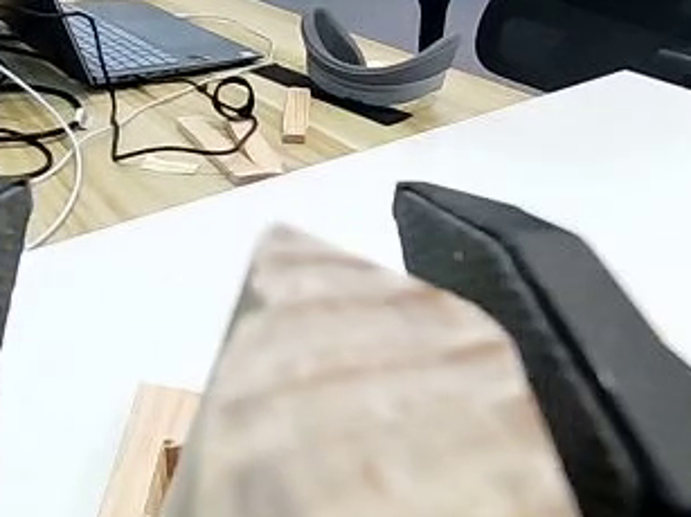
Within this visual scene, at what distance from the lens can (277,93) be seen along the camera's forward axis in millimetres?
758

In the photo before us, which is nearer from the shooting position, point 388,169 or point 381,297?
point 381,297

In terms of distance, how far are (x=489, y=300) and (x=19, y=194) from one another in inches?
2.44

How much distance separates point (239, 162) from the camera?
24.17 inches

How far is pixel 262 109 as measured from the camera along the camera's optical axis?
71.9 cm

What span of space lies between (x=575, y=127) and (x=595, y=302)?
0.76 metres

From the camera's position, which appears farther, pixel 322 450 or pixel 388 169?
pixel 388 169

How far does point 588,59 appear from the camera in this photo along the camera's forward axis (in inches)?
53.76

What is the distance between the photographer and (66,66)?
0.70 meters

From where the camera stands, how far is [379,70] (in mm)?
734

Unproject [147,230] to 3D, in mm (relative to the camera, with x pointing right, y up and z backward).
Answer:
(-148, 20, -494)

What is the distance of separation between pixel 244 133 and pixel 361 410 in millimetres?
629

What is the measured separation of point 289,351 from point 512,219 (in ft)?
0.11

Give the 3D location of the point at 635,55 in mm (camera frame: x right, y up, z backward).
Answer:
(514, 373, -1320)

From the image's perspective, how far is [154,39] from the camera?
32.18 inches

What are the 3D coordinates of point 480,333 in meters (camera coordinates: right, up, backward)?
(0.012, -0.007, -0.070)

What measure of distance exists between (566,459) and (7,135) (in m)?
0.62

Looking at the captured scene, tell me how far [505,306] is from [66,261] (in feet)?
1.40

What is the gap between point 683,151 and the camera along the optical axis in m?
0.76

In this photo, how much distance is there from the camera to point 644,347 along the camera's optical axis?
0.222 ft
